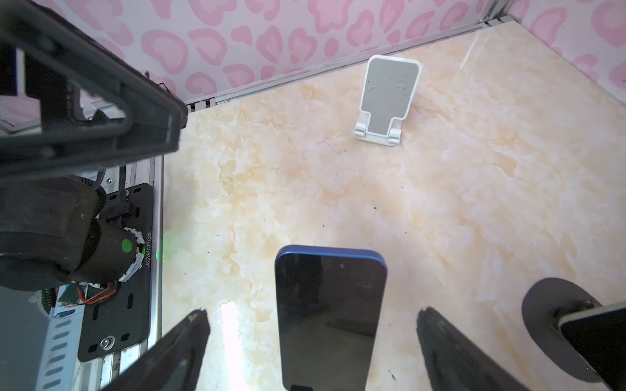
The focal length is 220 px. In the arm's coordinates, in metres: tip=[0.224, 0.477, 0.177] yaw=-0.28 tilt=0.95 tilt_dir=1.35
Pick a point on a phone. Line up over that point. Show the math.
Phone: pixel (329, 281)
Where the gripper would land: (316, 319)
Error right in the image ≈ 0.009 m
Error up in the image ≈ 0.020 m
Image right, in the arm's axes = (cos(yaw), sin(yaw)) = (cos(-0.28), sin(-0.28)) = (0.961, -0.276)
Image up, in the arm's axes = (-sin(yaw), cos(yaw)) = (0.276, 0.961)
Move = error right × image right + error up × image up = 0.009 × (0.961, -0.276) + 0.020 × (0.276, 0.961) = (0.014, 0.017) m
Target = tip + move = (0.224, 0.477) + (0.014, 0.017) = (0.238, 0.494) m
Distance to move = √(0.014² + 0.017²) = 0.022 m
Already lined up (within 0.02 m)? 0.022 ≥ 0.02, so no
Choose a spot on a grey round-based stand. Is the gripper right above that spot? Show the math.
Grey round-based stand: pixel (555, 297)
Where the gripper would land: (316, 319)
Error right in the image ≈ 0.252 m
Error up in the image ≈ 0.018 m
Image right, in the arm's axes = (cos(yaw), sin(yaw)) = (cos(-0.28), sin(-0.28)) = (0.961, -0.276)
Image up, in the arm's axes = (-sin(yaw), cos(yaw)) = (0.276, 0.961)
Move = error right × image right + error up × image up = 0.252 × (0.961, -0.276) + 0.018 × (0.276, 0.961) = (0.247, -0.052) m
Target = tip + move = (0.224, 0.477) + (0.247, -0.052) = (0.471, 0.425) m
Distance to move = √(0.247² + (-0.052)²) = 0.252 m
Lined up (within 0.02 m)? 0.252 ≥ 0.02, so no
